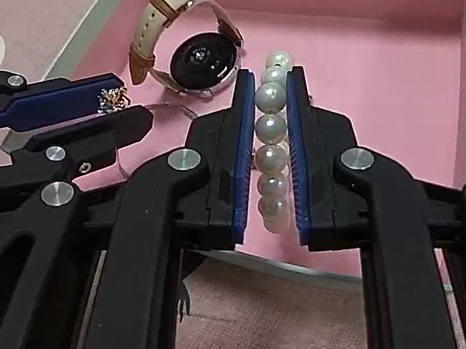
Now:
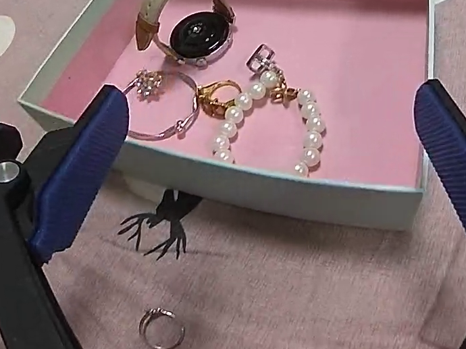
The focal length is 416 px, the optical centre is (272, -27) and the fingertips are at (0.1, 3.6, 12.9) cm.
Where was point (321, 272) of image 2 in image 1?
[337, 341]
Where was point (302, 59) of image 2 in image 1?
[320, 89]
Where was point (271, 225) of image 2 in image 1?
[282, 290]
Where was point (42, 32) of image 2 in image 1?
[35, 51]
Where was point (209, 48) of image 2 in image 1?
[215, 76]
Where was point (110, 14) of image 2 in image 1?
[105, 31]
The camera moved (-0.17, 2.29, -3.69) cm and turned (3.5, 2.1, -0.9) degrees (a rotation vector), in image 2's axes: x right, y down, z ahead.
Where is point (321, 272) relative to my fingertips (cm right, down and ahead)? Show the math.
In image 1: (337, 341)
Lens distortion: too large to triangulate
Depth: about 13.9 cm
Right of the camera: about 2.1 cm
Down from the camera: about 12.4 cm
Offset = (right, down, depth) - fingertips = (2.1, 12.4, 13.9) - (0.1, 3.6, 12.9) = (2.0, 8.8, 1.0) cm
Between the fingers? no
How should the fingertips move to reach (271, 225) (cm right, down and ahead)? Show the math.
In image 1: (282, 290)
Lens distortion: too large to triangulate
Depth: about 16.1 cm
Right of the camera: about -0.1 cm
Down from the camera: about 11.2 cm
Offset = (right, down, depth) - fingertips = (-0.1, 11.2, 16.1) - (0.1, 3.6, 12.9) = (-0.2, 7.6, 3.2) cm
Between the fingers? no
